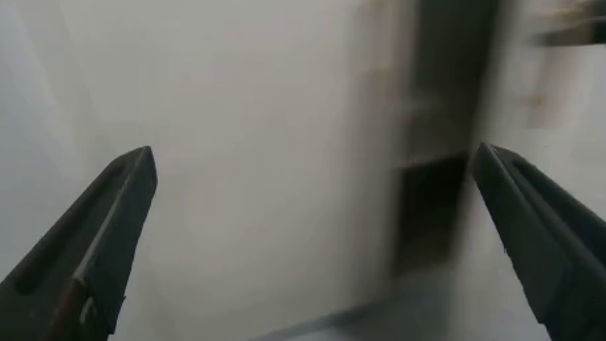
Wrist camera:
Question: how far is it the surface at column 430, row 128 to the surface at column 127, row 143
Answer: The actual distance between the surface at column 430, row 128 and the surface at column 127, row 143 is close to 16.4 inches.

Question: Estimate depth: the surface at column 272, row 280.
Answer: The depth of the surface at column 272, row 280 is 27.4 inches.

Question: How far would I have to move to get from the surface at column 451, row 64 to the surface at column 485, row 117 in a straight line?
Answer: Measured point to point, the surface at column 451, row 64 and the surface at column 485, row 117 are 4.9 inches apart.

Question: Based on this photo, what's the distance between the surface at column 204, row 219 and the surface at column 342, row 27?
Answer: The estimated distance from the surface at column 342, row 27 to the surface at column 204, row 219 is 11.9 inches.

